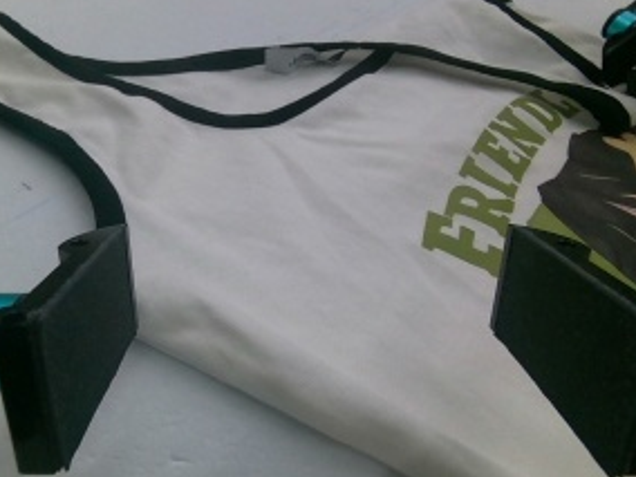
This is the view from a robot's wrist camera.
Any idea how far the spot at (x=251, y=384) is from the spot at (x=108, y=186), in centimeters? Approximately 9 centimeters
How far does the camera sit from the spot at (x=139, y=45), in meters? Approximately 0.26 meters
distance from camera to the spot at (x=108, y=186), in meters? Approximately 0.16 meters
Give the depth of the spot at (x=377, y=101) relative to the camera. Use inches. Approximately 10 inches
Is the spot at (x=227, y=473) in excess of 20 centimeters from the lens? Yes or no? No
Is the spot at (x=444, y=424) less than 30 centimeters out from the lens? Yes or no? Yes
